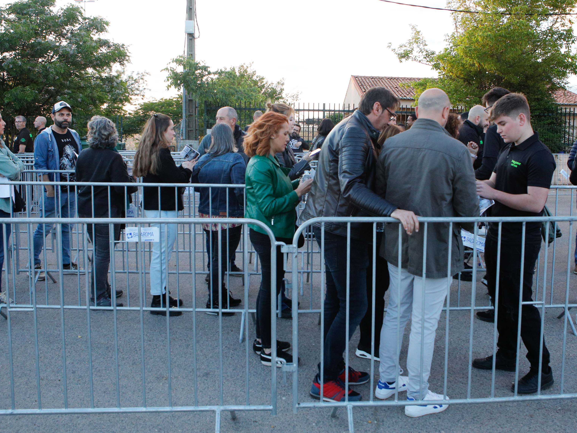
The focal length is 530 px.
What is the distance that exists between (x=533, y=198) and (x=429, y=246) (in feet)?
3.01

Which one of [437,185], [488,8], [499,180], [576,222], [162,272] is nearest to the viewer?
[437,185]

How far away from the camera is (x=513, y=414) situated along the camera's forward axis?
130 inches

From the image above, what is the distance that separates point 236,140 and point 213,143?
199cm

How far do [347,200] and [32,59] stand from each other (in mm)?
24349

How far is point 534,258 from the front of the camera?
3.62m

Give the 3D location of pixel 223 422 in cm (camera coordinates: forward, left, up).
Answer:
(324, 40, -125)

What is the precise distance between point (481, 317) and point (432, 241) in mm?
2224

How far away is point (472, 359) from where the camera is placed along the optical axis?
13.3 feet

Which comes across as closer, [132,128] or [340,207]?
[340,207]

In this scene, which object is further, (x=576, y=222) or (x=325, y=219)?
(x=576, y=222)

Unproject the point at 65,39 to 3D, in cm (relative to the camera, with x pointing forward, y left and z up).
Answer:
(2471, 1028, 814)

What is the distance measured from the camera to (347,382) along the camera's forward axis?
10.8 ft

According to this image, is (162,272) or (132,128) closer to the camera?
(162,272)

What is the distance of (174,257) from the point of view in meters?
7.23

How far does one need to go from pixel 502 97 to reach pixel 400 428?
7.45ft

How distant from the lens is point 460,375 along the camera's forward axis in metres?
3.85

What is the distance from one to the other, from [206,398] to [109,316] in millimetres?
1870

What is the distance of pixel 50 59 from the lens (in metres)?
24.2

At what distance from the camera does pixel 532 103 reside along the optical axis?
70.9 ft

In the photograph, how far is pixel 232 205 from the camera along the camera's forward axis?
5234mm

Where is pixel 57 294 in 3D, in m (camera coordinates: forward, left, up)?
(5.62, 2.41, -0.81)

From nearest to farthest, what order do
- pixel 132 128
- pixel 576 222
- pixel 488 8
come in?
pixel 576 222
pixel 488 8
pixel 132 128
